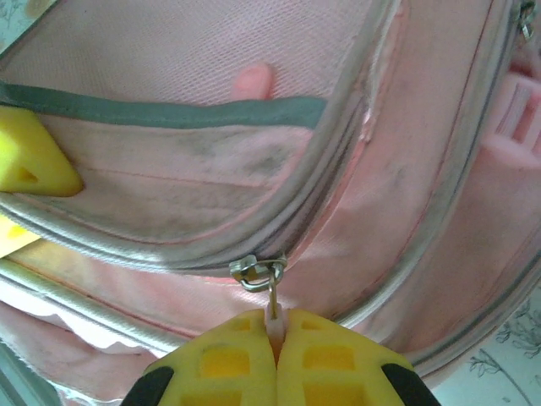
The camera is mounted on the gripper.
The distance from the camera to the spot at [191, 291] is 4 inches.
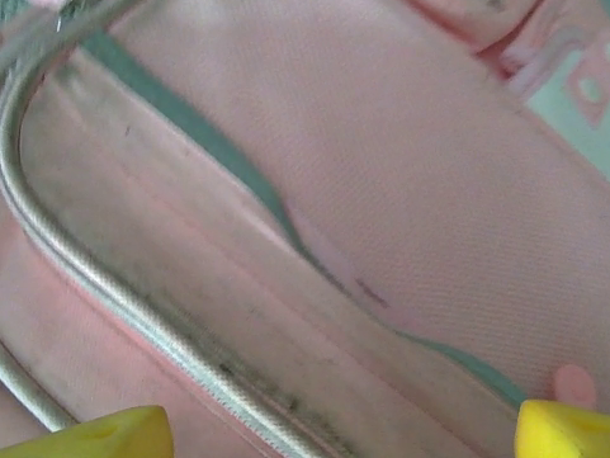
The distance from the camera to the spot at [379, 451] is 5 inches.
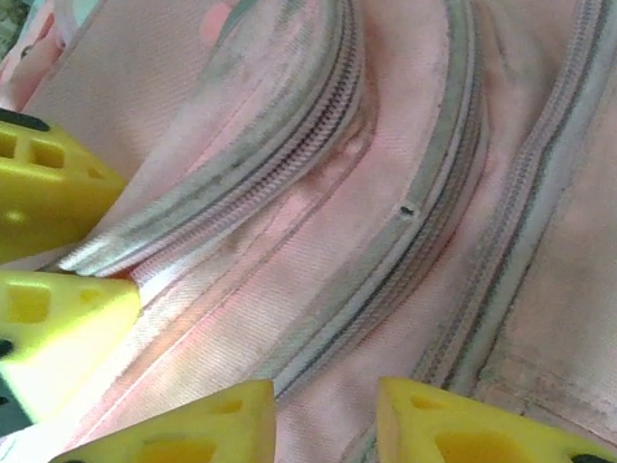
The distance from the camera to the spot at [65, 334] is 5 inches.
